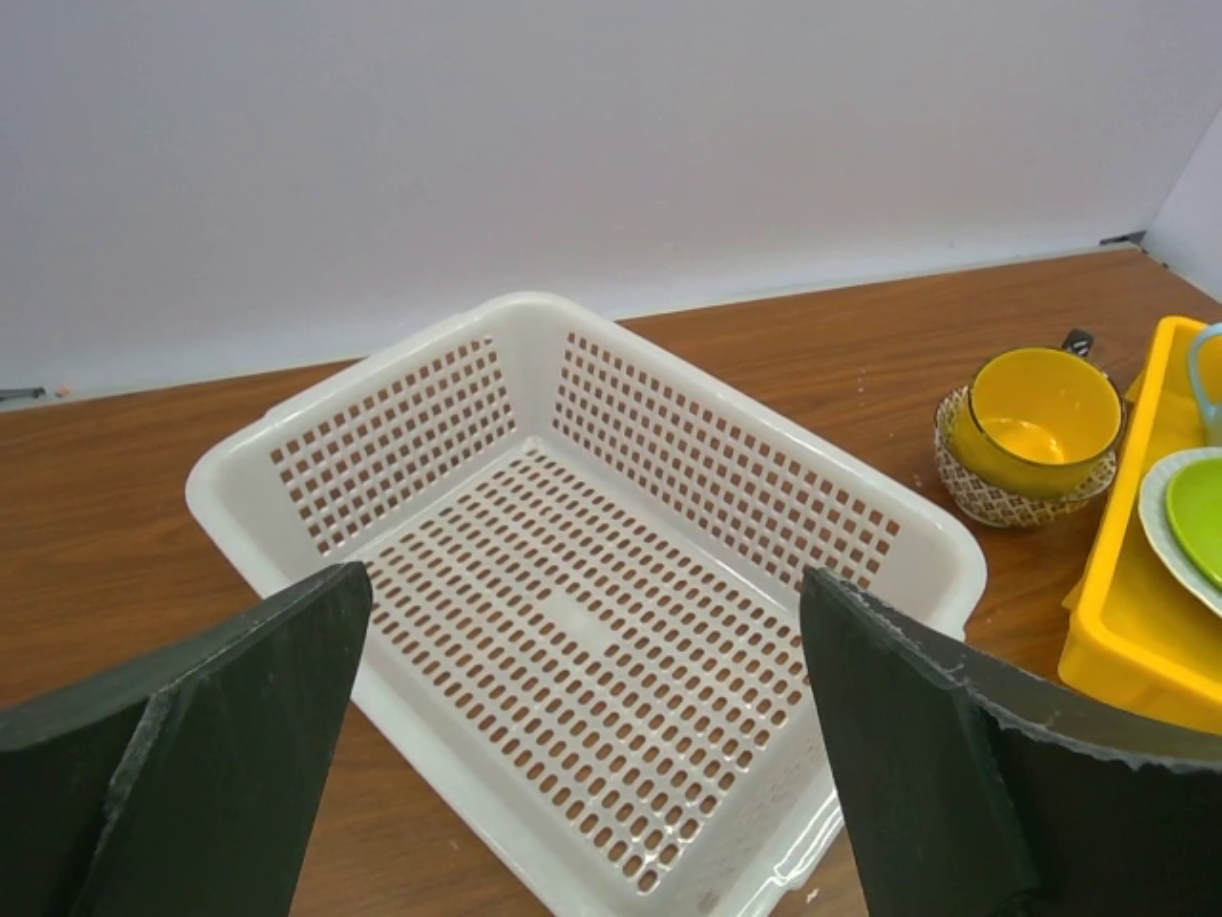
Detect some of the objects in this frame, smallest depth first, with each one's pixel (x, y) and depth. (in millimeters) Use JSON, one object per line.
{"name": "yellow plastic bin", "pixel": [1137, 640], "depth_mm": 449}
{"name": "white plate", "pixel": [1154, 520], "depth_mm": 469}
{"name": "white plastic basket", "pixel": [585, 551], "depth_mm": 481}
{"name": "woven basket", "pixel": [978, 499], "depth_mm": 483}
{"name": "yellow bowl", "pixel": [1037, 423], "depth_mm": 498}

